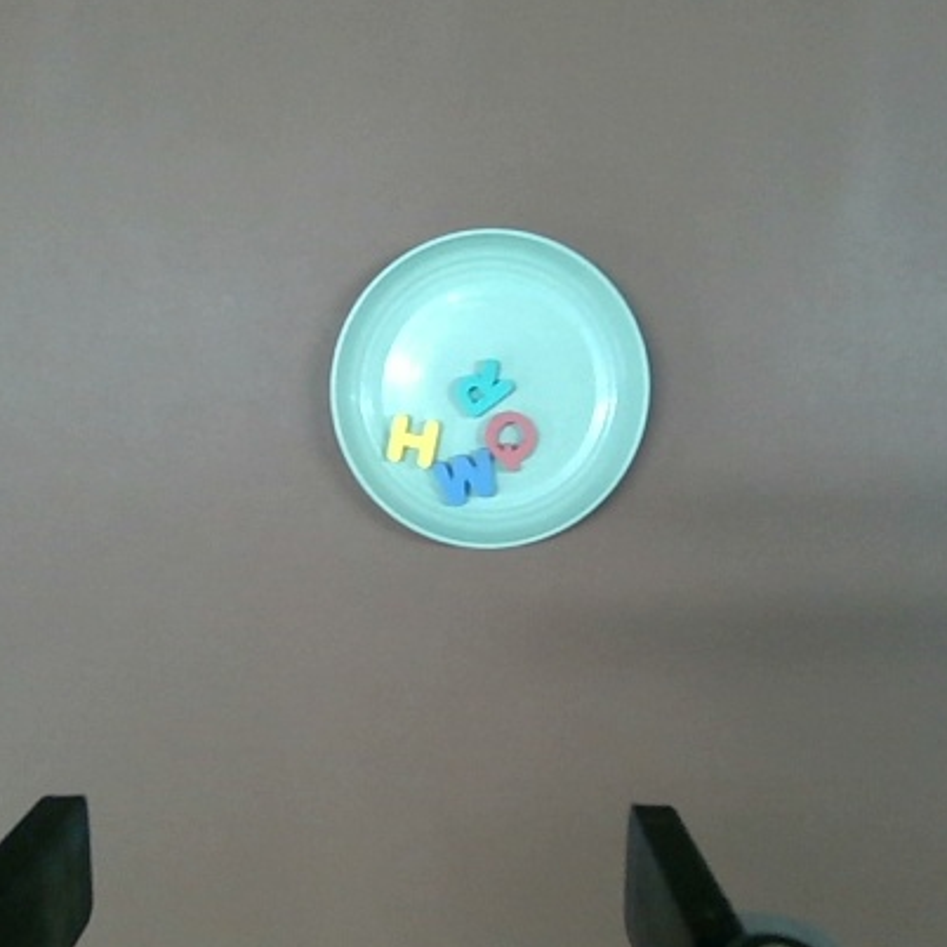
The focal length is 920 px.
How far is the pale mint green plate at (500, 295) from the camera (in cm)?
57.4
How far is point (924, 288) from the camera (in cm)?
57.9
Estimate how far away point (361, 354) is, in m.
0.584
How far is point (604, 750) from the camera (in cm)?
61.9
